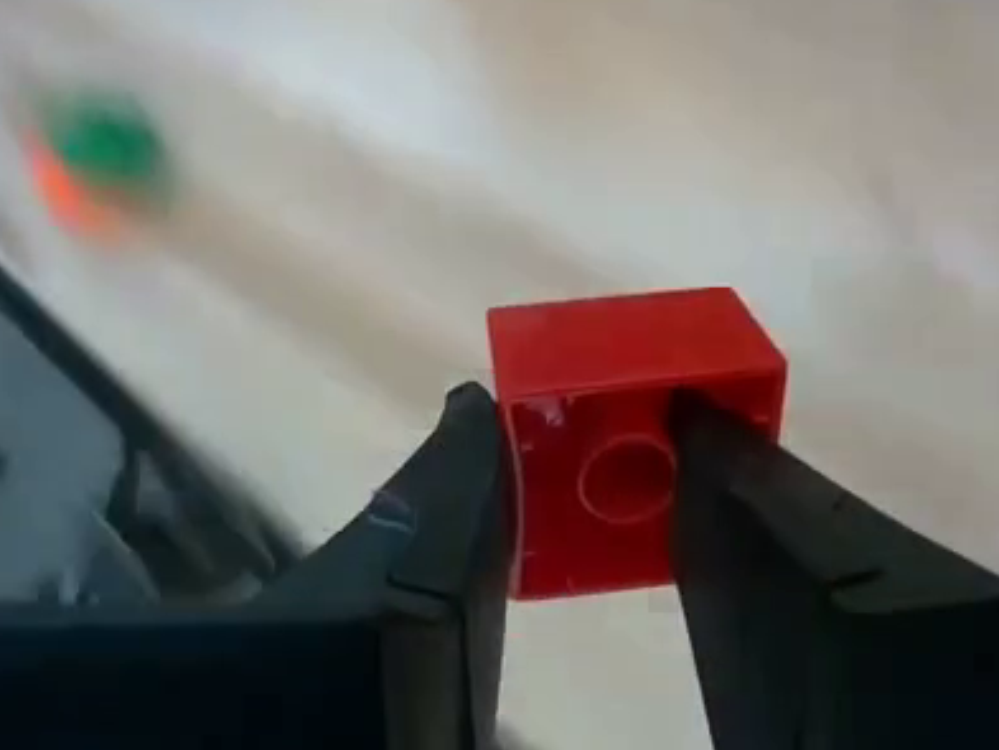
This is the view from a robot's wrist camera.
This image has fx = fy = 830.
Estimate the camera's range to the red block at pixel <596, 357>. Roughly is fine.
4 inches.
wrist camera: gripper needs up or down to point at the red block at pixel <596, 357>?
Up.
